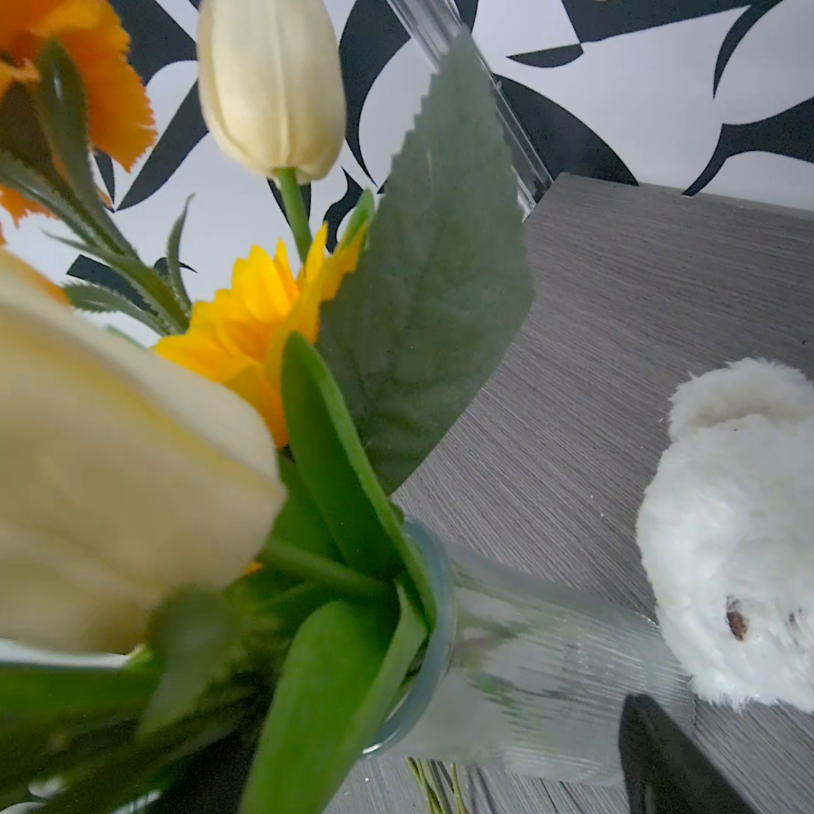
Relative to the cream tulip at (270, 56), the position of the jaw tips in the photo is lower.
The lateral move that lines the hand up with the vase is 2.1 centimetres to the right.
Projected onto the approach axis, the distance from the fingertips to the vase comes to 5.4 centimetres.
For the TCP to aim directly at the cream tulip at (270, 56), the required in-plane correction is 4.5 centimetres to the left and 11.0 centimetres up.
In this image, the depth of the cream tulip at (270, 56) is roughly 10.8 centimetres.
